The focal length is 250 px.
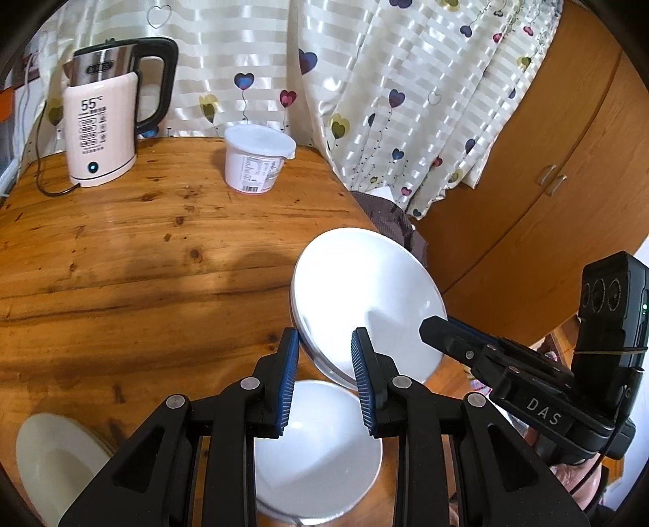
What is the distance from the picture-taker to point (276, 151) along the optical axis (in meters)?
0.329

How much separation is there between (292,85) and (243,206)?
0.376 metres

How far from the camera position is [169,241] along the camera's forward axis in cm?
27.1

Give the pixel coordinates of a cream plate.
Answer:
(53,462)

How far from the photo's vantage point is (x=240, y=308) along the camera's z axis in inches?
10.20

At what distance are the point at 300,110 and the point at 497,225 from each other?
2.547 feet

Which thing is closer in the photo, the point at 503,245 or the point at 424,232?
the point at 503,245

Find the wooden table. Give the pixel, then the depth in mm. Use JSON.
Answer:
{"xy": [142, 243], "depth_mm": 251}

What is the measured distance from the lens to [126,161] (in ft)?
0.970

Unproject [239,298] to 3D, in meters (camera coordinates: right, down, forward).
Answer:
(-0.092, 0.030, 0.266)

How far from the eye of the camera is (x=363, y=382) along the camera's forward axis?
0.085m

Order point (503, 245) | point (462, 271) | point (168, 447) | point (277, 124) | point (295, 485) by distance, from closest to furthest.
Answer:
point (168, 447)
point (295, 485)
point (277, 124)
point (503, 245)
point (462, 271)

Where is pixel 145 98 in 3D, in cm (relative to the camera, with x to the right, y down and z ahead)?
(-32.4, -31.7, 28.4)

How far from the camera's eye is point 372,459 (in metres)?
0.155

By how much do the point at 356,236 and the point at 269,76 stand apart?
0.528 metres

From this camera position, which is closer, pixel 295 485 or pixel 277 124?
pixel 295 485

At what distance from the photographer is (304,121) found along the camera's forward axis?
562 millimetres

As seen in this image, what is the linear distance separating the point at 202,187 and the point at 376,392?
1.290 ft

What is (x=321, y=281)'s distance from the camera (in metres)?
0.154

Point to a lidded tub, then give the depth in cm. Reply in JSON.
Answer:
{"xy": [260, 162], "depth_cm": 33.5}

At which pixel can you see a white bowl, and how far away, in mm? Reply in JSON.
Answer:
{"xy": [321, 454], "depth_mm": 177}
